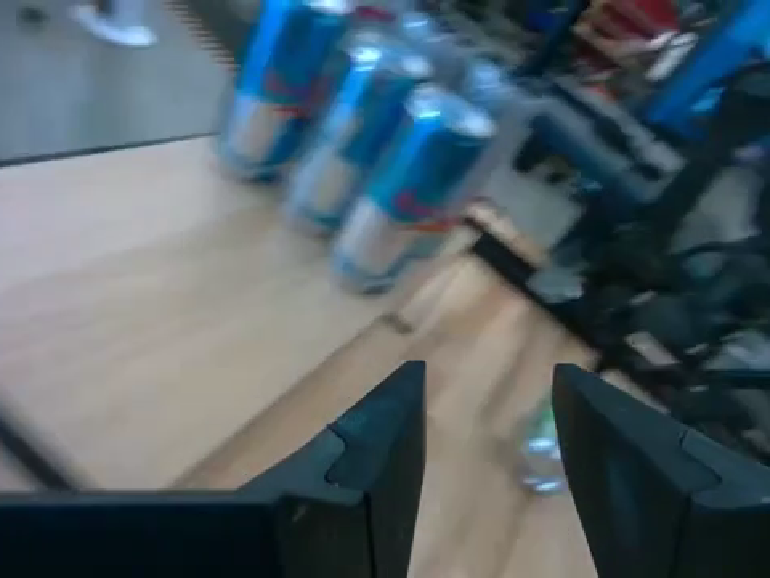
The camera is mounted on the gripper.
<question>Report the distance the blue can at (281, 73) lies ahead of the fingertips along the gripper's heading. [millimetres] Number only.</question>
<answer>260</answer>
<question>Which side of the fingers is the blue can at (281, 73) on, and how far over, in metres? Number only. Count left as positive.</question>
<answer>0.114</answer>
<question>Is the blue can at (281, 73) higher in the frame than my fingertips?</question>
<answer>yes</answer>
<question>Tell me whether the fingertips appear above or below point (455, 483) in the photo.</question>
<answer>above</answer>
